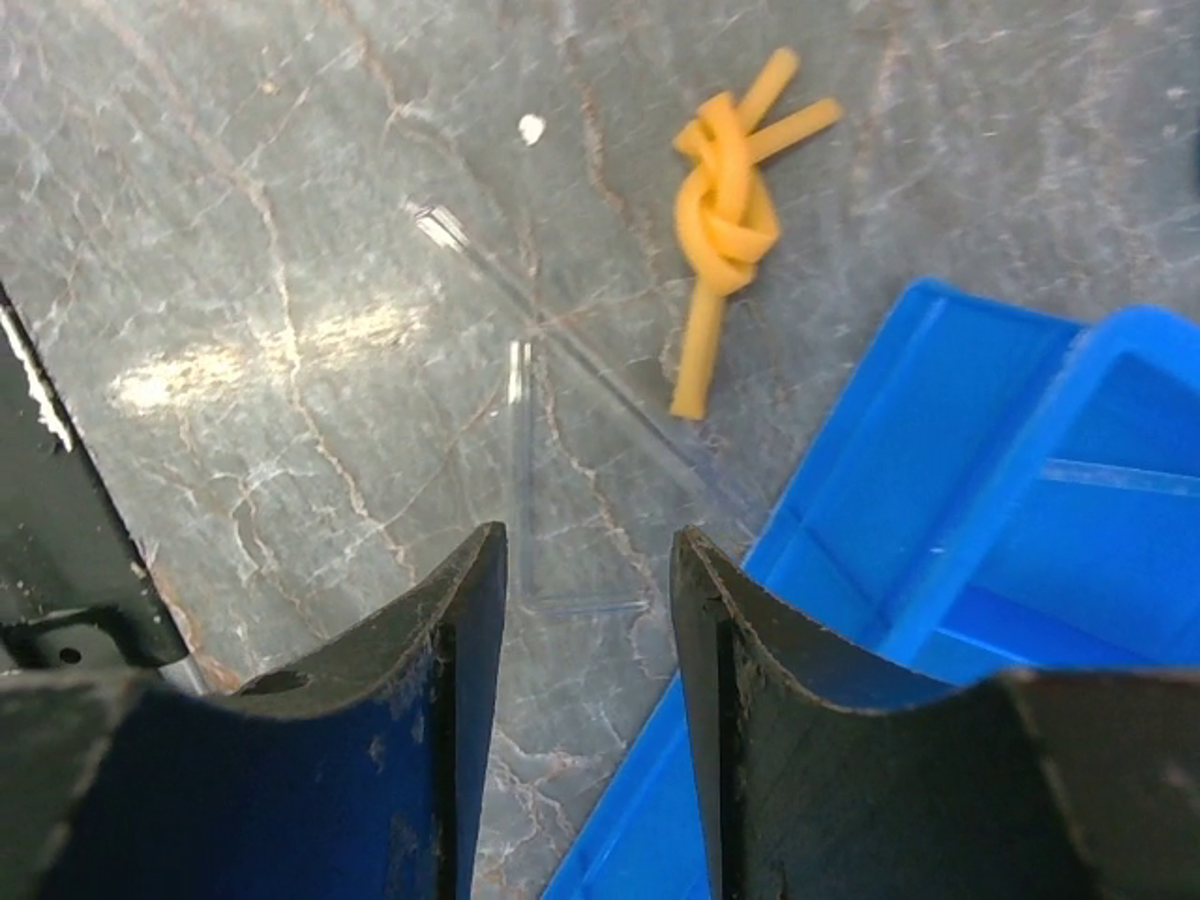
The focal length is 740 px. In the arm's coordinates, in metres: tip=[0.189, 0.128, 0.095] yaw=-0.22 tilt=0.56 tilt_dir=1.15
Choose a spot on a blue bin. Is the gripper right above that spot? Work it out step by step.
Blue bin: at (989, 510)
Going straight down, the gripper lands at: (552, 416)
Error right in the image ≈ 0.090 m
Error up in the image ≈ 0.000 m
Image right, in the arm's axes = (cos(yaw), sin(yaw)) = (cos(-0.22), sin(-0.22)) = (0.976, -0.218)
Image up, in the arm's axes = (-sin(yaw), cos(yaw)) = (0.218, 0.976)
Move = error right × image right + error up × image up = 0.090 × (0.976, -0.218) + 0.000 × (0.218, 0.976) = (0.088, -0.020) m
Goal = tip + move = (0.189, 0.128) + (0.088, -0.020) = (0.277, 0.108) m
Length of the move = √(0.088² + (-0.020)²) = 0.090 m
Lined up (within 0.02 m)? 0.090 ≥ 0.02, so no
